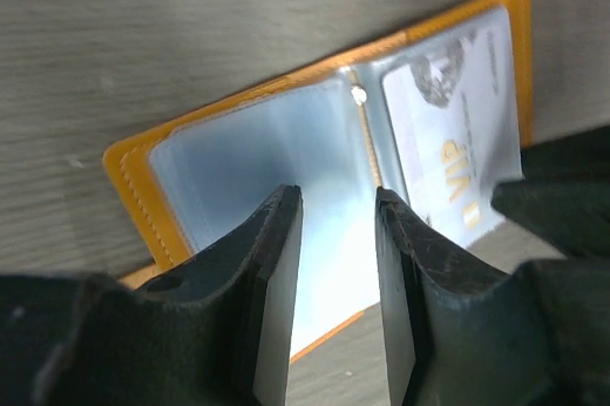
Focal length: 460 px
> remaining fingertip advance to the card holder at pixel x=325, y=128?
I'd say 2.0 centimeters.
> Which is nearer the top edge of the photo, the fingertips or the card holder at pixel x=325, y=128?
The card holder at pixel x=325, y=128 is nearer the top of the photo than the fingertips.
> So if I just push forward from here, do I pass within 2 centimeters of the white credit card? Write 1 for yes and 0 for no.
0
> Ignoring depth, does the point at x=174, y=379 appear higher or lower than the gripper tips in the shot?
In the shot, the point at x=174, y=379 appears lower than the gripper tips.
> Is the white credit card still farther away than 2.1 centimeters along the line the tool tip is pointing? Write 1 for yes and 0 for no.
1
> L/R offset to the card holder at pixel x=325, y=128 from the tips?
About 0.3 centimeters to the left.
